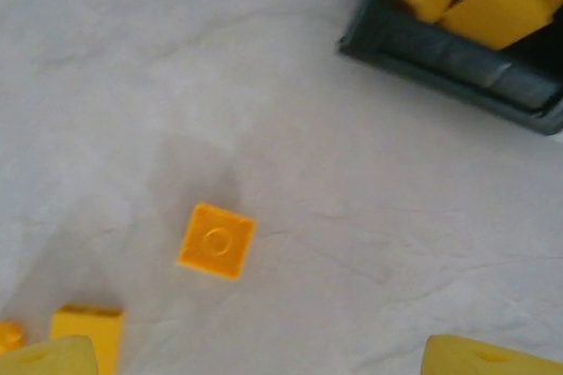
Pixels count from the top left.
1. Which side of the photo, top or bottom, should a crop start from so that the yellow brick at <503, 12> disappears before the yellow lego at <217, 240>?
top
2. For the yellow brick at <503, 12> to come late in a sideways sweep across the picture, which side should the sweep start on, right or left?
left
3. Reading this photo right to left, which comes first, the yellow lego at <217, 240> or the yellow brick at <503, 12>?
the yellow brick
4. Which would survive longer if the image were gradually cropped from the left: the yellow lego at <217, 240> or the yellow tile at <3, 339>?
the yellow lego
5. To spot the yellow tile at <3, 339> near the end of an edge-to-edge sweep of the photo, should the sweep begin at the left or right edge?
right
